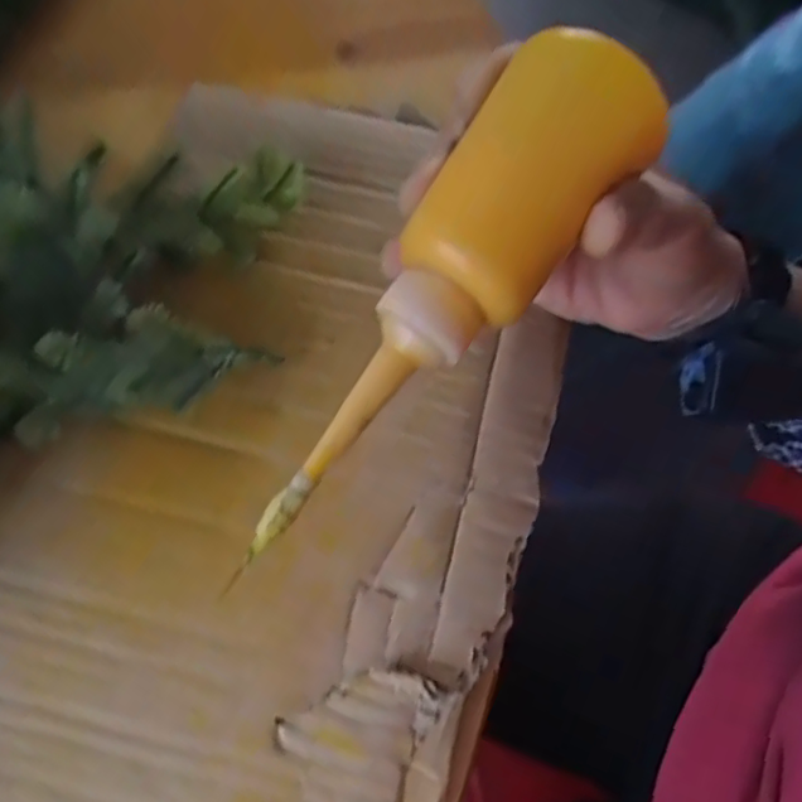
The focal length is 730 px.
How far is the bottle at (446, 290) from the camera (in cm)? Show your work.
Opposite edges: (662, 89), (227, 585)
Actual size ≈ 19.7 cm
Apparent size = √((662 − 227)² + (585 − 89)²) = 660 px
Distance from the camera = focal length × actual size ÷ apparent size = 730 × 19.7 ÷ 660 = 21.8 cm
